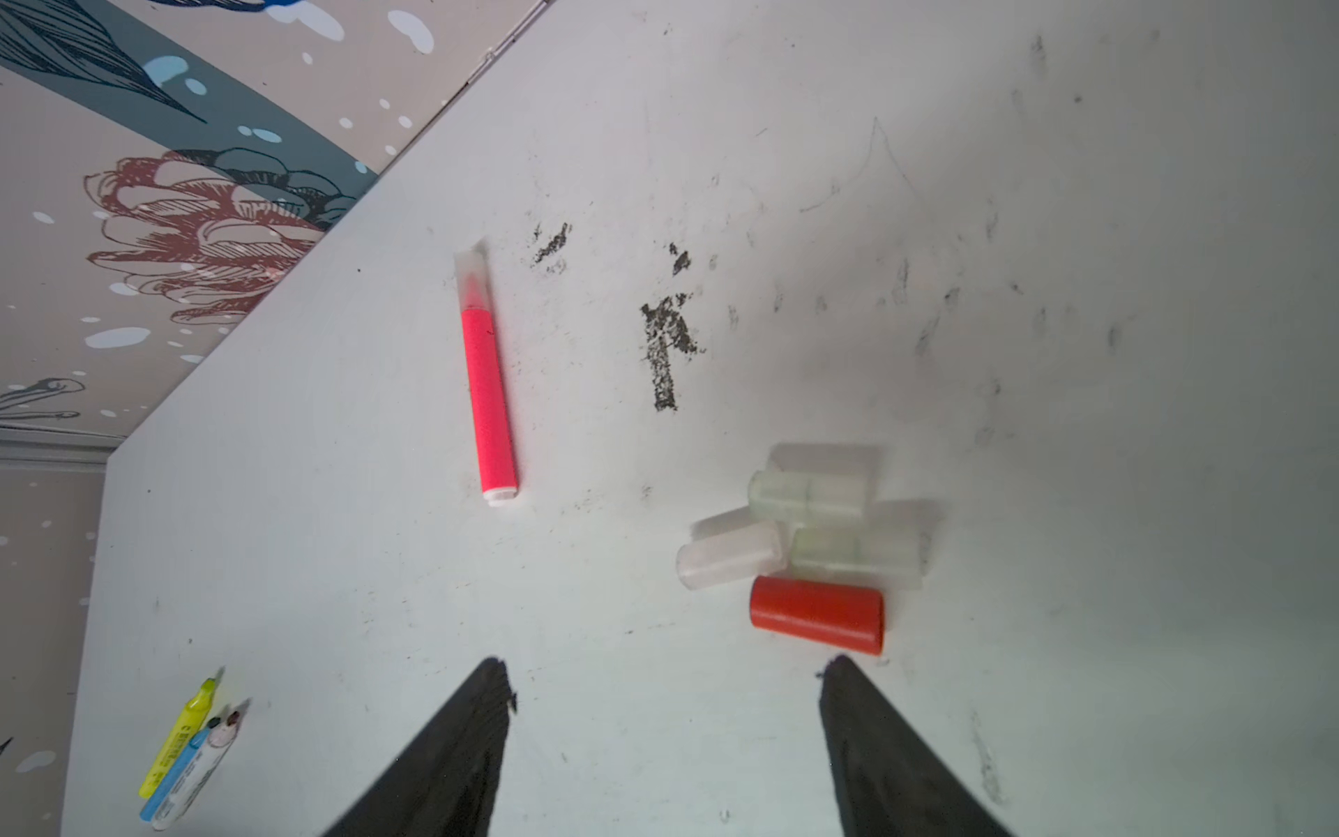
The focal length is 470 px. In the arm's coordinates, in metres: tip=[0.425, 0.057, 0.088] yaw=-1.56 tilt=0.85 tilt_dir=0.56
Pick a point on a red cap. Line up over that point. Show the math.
Red cap: pixel (834, 614)
Where the gripper would land: (765, 624)
Offset right in the picture ≈ 0.021 m
Offset up in the picture ≈ 0.005 m
Picture right, in the arm's axes = (cos(yaw), sin(yaw)) = (cos(-1.56), sin(-1.56)) = (0.011, -1.000)
Picture up, in the arm's axes = (-sin(yaw), cos(yaw)) = (1.000, 0.011)
Move = offset right * picture right + offset up * picture up = 0.021 * (0.011, -1.000) + 0.005 * (1.000, 0.011) = (0.005, -0.021) m
Target = tip + move = (0.425, 0.057) + (0.005, -0.021) = (0.430, 0.036) m
Length of the move = sqrt(0.005^2 + (-0.021)^2) = 0.022 m
Lined up before moving (within 0.02 m)? 0.022 >= 0.02, so no
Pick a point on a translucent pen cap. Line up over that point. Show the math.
Translucent pen cap: pixel (471, 268)
Where the gripper would land: (765, 624)
Offset right in the picture ≈ -0.164 m
Offset up in the picture ≈ 0.162 m
Picture right, in the arm's axes = (cos(yaw), sin(yaw)) = (cos(-1.56), sin(-1.56)) = (0.011, -1.000)
Picture up, in the arm's axes = (-sin(yaw), cos(yaw)) = (1.000, 0.011)
Move = offset right * picture right + offset up * picture up = -0.164 * (0.011, -1.000) + 0.162 * (1.000, 0.011) = (0.160, 0.166) m
Target = tip + move = (0.425, 0.057) + (0.160, 0.166) = (0.585, 0.223) m
Length of the move = sqrt(0.160^2 + 0.166^2) = 0.231 m
Lined up before moving (within 0.02 m)? 0.231 >= 0.02, so no
